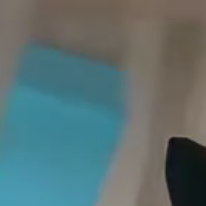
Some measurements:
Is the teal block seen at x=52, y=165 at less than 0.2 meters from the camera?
yep

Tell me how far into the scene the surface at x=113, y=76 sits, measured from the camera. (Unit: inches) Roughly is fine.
approx. 6 inches

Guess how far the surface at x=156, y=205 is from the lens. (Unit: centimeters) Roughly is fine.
approx. 16 centimeters

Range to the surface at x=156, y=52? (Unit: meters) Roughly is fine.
approx. 0.14 meters

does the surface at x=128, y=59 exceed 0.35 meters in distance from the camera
nope

